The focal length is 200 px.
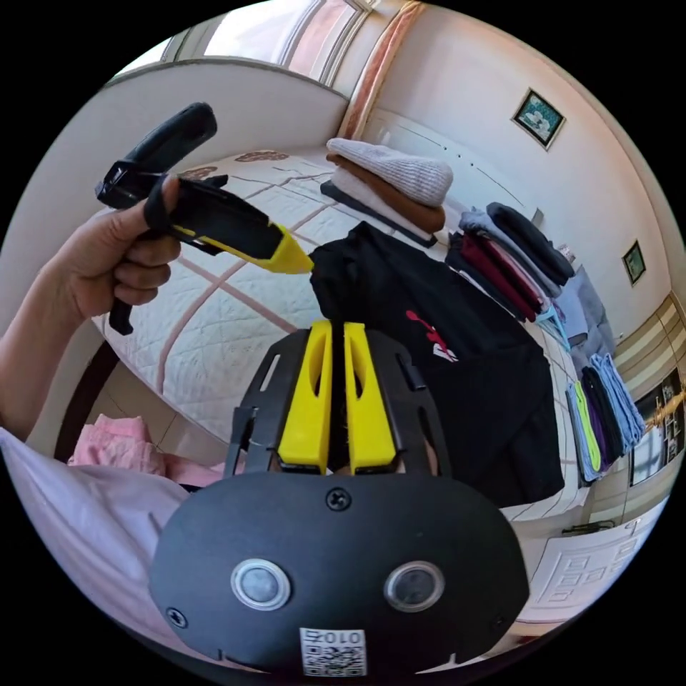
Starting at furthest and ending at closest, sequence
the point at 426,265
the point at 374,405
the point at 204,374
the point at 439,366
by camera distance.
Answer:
the point at 426,265 > the point at 439,366 > the point at 204,374 > the point at 374,405

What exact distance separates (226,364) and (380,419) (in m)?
0.22

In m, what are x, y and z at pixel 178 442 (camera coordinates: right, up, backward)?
(-0.662, -0.358, -0.589)

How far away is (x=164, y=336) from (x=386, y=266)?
39.6 centimetres

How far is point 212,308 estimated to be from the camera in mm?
238

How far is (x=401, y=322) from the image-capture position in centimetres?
32.2

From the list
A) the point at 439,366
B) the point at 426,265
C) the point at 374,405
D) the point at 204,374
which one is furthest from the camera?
the point at 426,265

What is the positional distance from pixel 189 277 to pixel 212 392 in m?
0.18

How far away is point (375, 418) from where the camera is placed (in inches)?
2.81

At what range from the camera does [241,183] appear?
43.8cm

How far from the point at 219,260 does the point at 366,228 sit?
0.31 metres

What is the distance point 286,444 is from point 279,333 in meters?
0.21

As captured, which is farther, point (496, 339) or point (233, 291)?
point (496, 339)

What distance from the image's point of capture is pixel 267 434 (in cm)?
6.5

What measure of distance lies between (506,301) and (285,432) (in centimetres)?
70.8

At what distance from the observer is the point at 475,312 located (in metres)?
0.41

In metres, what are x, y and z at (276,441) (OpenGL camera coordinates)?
(-0.023, -0.031, -0.063)

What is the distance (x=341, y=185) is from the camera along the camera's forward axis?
1.502ft

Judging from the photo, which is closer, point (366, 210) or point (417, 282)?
point (417, 282)

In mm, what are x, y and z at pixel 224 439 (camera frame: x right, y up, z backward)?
(-168, -120, -236)

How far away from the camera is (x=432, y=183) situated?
1.192 ft

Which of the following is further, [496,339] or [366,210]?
[366,210]

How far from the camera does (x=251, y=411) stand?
0.238ft
